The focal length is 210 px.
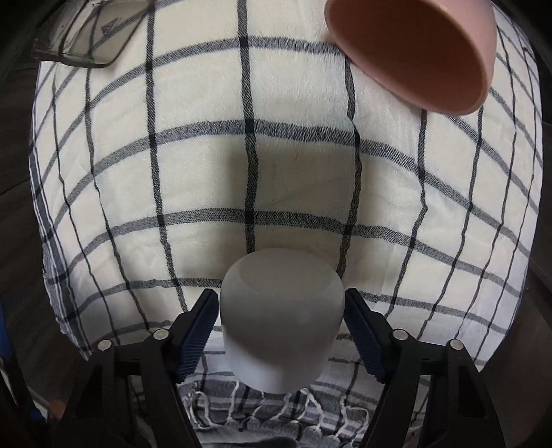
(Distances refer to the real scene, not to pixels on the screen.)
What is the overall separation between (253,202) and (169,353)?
0.087 meters

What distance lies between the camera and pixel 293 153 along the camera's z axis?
4.14 inches

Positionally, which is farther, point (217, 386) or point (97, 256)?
point (217, 386)

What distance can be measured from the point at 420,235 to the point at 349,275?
58 mm

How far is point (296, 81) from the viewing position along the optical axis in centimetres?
8.7

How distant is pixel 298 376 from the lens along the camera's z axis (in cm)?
9.1

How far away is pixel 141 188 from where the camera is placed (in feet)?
0.375

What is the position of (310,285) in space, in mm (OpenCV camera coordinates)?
(14, 22, 92)

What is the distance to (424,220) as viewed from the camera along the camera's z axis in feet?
0.389

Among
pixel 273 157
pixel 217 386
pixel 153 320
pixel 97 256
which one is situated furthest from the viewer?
pixel 217 386

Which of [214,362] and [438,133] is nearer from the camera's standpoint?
[438,133]

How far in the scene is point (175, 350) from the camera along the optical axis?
2.54 inches

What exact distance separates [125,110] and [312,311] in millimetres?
157

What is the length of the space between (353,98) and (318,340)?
12.1 cm

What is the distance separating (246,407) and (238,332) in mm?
232

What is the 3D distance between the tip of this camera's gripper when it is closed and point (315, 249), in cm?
3.6

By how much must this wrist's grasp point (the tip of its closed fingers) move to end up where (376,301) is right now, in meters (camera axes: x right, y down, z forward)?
(0.075, 0.014, 0.020)

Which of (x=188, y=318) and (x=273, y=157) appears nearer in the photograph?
(x=188, y=318)

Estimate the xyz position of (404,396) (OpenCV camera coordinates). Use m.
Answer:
(0.036, 0.046, 0.040)

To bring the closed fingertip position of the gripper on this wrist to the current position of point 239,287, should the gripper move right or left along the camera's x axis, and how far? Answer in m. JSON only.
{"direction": "left", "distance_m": 0.018}

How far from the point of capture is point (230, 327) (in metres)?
0.089

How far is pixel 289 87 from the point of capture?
0.089 meters

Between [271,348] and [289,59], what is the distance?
0.457ft

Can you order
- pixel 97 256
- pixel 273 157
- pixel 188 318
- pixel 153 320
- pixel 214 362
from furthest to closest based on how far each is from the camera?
pixel 214 362 → pixel 153 320 → pixel 97 256 → pixel 273 157 → pixel 188 318

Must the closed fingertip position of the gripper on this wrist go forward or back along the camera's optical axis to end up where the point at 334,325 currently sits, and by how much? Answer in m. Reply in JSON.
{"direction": "back", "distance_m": 0.038}

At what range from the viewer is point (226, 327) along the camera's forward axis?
92mm

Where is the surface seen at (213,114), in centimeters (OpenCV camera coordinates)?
(-3.5, -6.5, 9.6)
